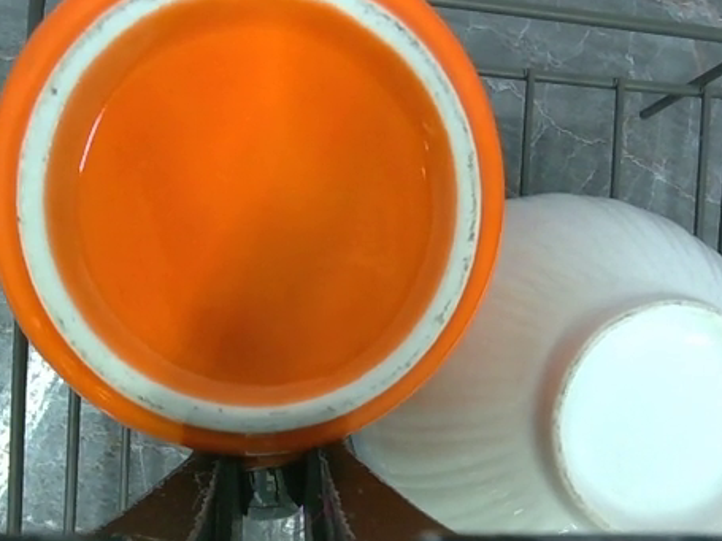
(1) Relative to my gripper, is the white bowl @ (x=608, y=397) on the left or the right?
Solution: right
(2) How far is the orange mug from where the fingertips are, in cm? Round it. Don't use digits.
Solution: seven centimetres
